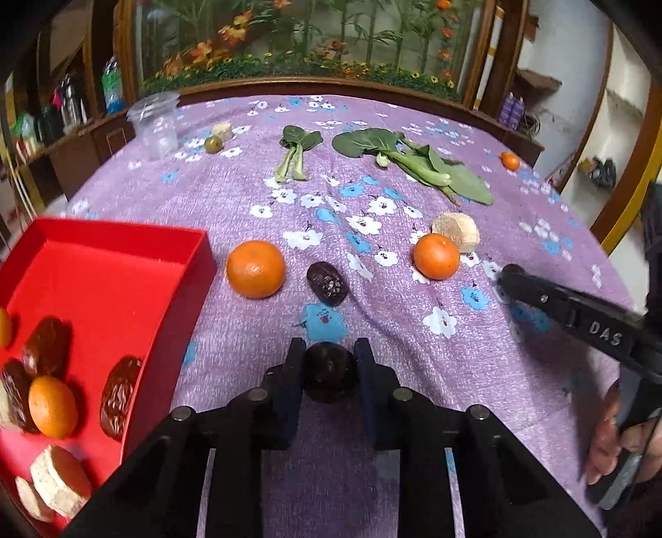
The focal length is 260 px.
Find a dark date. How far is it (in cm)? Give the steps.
Position in the image: (328, 282)
Endpoints: (311, 264), (342, 301)
Apparent span = sqrt((342 - 311)**2 + (301 - 264)**2) = 48 px
Physical span ~ 2.8 cm
Distance from the camera = focal length * physical span / apparent span = 260 * 2.8 / 48 = 15.2 cm
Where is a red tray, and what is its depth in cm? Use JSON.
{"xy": [182, 290], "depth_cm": 11.2}
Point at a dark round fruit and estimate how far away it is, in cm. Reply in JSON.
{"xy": [331, 377], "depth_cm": 10.3}
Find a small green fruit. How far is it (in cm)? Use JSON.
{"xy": [213, 144], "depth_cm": 25.7}
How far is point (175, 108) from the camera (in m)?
0.234
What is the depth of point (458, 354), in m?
0.134
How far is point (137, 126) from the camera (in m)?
0.213
